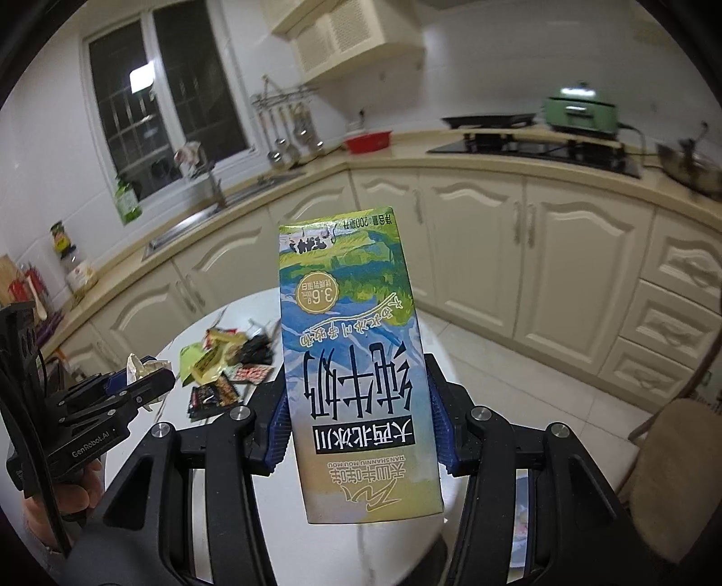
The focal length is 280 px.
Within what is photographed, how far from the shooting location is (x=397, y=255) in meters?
0.108

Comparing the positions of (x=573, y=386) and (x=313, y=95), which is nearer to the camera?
(x=573, y=386)

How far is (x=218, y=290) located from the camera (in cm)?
99.5

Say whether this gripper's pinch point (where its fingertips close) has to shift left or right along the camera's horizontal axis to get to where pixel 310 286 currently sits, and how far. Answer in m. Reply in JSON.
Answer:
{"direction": "left", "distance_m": 0.020}

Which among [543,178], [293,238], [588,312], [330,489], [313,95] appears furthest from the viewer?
[313,95]

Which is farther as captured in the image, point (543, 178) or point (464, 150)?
point (464, 150)

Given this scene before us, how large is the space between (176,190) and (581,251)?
182.8 cm

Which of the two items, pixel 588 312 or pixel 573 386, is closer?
pixel 588 312

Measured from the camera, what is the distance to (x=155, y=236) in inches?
45.82

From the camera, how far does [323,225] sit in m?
0.113

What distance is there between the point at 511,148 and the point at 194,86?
1719mm

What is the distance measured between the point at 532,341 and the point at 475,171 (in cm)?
68.6

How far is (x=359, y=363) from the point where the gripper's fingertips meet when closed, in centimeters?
3.7

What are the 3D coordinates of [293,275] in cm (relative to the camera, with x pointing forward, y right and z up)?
(10.6, -2.5, 0.6)

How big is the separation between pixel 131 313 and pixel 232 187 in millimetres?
932

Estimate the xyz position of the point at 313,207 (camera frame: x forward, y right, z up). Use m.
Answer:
(1.160, -0.199, 0.367)

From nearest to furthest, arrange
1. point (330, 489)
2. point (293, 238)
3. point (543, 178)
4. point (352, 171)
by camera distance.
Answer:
1. point (330, 489)
2. point (293, 238)
3. point (543, 178)
4. point (352, 171)

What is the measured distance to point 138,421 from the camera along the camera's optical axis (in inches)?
12.52

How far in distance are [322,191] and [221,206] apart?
47.8 cm

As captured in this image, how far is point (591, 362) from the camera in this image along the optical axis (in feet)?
2.443

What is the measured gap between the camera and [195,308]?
0.949 meters

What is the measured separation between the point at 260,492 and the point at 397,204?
109.4 cm

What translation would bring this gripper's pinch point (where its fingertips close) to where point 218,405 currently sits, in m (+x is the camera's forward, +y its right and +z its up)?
(0.182, -0.186, -0.114)

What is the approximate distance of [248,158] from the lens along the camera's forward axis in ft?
4.730

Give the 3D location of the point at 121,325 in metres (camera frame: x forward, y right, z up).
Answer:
(0.755, -0.888, -0.127)

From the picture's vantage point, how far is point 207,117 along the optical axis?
1248 mm

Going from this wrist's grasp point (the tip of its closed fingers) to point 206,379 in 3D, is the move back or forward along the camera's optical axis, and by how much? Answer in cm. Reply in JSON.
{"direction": "forward", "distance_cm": 23.6}
